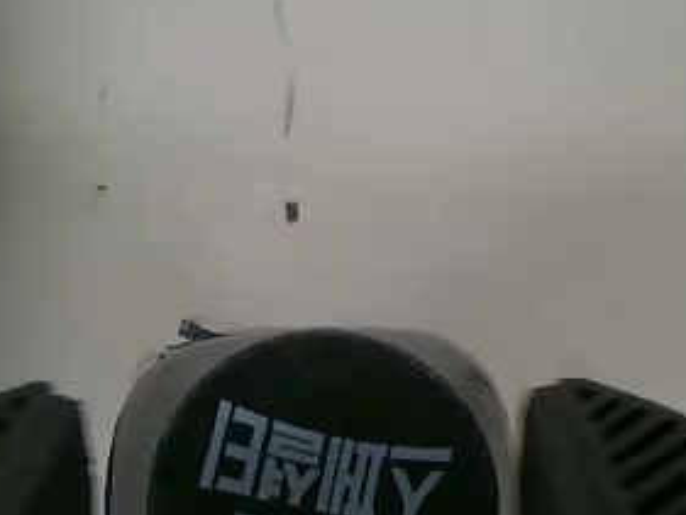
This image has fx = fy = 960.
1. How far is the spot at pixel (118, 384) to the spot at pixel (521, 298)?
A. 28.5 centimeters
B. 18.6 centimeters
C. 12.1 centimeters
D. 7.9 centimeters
C
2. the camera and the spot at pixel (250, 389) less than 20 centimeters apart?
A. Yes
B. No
A
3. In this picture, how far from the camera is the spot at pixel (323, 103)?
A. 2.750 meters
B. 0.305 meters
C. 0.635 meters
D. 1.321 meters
B
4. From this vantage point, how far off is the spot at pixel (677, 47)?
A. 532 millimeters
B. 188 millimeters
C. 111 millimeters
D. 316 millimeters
D
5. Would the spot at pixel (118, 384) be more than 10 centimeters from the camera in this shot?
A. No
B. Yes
B
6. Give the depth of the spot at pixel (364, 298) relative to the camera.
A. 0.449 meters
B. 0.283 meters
B
